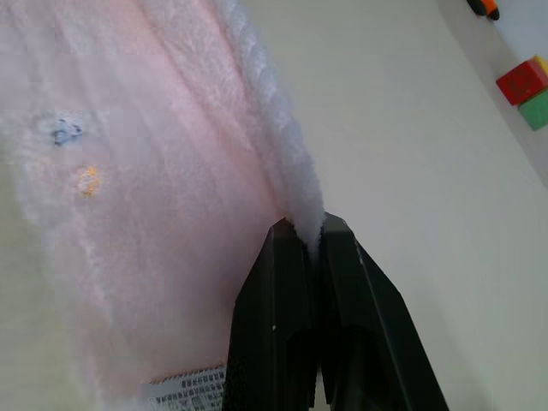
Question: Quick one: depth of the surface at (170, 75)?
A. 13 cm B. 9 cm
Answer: A

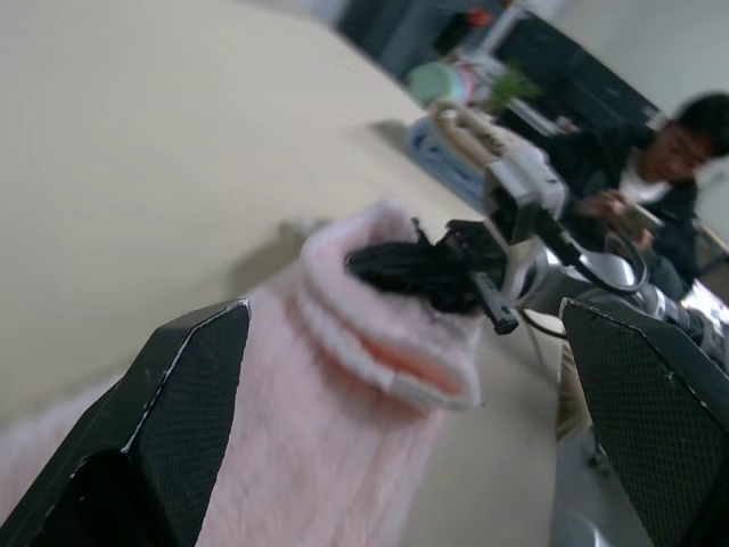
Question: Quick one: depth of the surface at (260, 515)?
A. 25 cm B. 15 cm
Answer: B

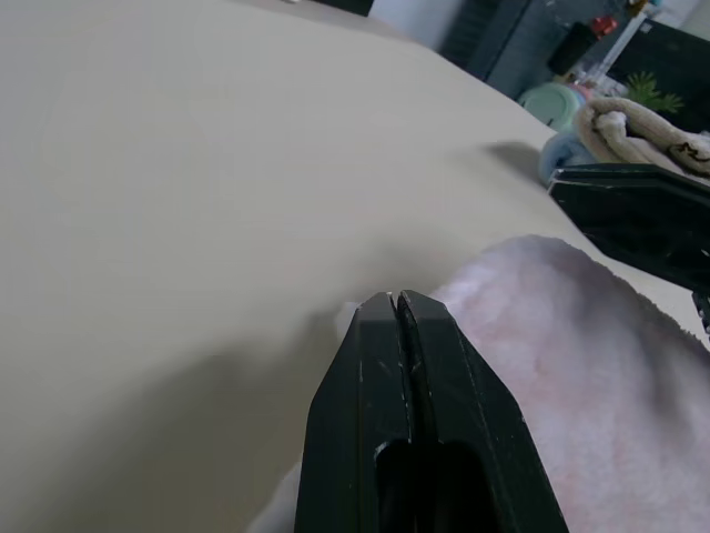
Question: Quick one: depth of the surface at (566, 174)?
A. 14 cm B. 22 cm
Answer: A

